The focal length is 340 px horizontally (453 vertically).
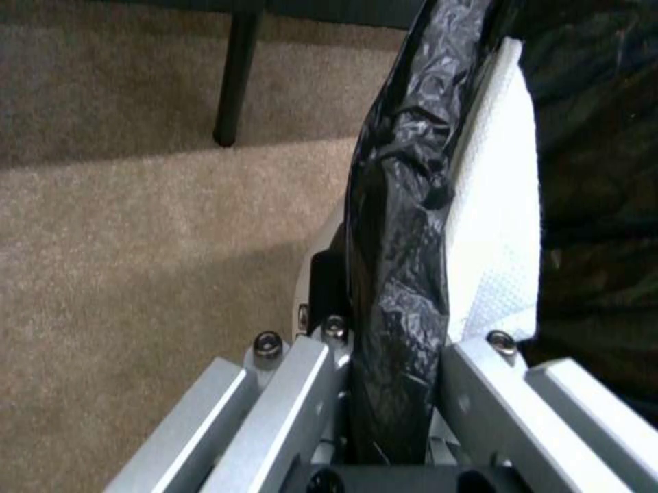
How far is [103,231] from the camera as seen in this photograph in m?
0.346

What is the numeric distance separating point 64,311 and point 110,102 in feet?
0.595

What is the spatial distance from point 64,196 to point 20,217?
0.037m

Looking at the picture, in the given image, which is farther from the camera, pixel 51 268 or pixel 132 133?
pixel 132 133

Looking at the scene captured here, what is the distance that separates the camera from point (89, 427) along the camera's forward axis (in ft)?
1.002

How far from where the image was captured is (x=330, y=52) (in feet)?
1.757

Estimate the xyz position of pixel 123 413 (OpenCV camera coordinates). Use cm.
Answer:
(-19.7, 12.2, 31.8)

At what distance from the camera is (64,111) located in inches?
13.98

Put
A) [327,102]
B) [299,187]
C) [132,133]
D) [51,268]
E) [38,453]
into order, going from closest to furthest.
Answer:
[38,453]
[51,268]
[132,133]
[299,187]
[327,102]

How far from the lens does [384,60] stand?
0.587 metres

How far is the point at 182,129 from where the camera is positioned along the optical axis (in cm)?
40.5

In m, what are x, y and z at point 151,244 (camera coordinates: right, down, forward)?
(-0.192, -0.001, 0.362)

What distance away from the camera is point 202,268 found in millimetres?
380

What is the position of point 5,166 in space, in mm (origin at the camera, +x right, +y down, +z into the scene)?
(-316, -59, 323)

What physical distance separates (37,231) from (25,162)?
5.7 centimetres

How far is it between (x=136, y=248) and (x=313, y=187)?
226 mm

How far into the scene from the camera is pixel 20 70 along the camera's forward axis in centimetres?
34.7

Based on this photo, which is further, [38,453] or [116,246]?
[116,246]

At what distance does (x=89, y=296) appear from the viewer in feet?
1.076

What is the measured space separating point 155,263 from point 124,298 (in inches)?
1.58

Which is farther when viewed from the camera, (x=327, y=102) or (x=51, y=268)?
(x=327, y=102)

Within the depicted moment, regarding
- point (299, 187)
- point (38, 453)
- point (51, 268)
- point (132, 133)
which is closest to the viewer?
point (38, 453)
